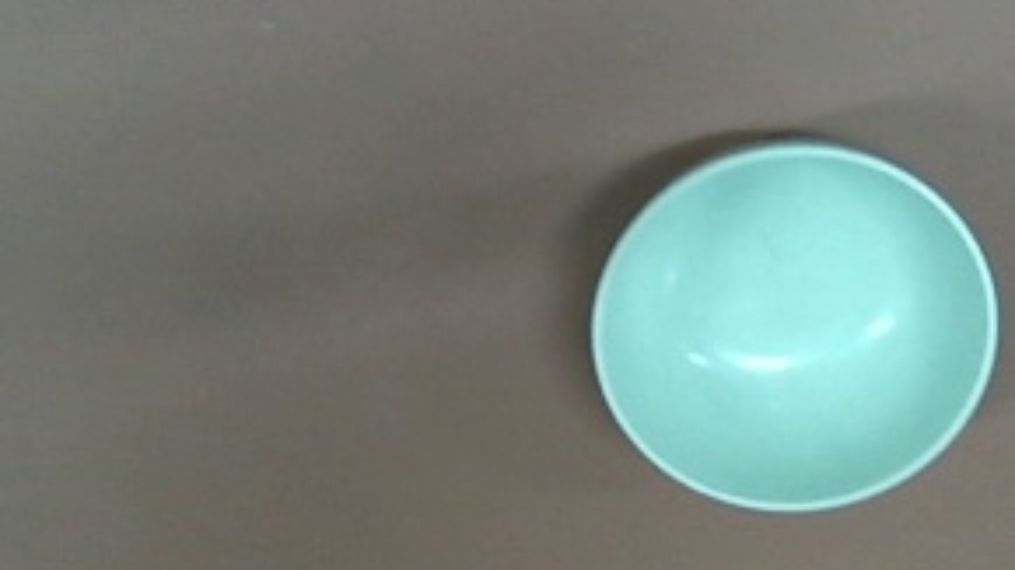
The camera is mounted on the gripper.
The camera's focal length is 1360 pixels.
> Should a person facing the camera turn left to look at the green bowl at (799,305)?
Options: no | yes
yes
> Hit the green bowl at (799,305) from its right side, as seen in the image: would it move toward the picture's middle?
Options: no | yes
yes
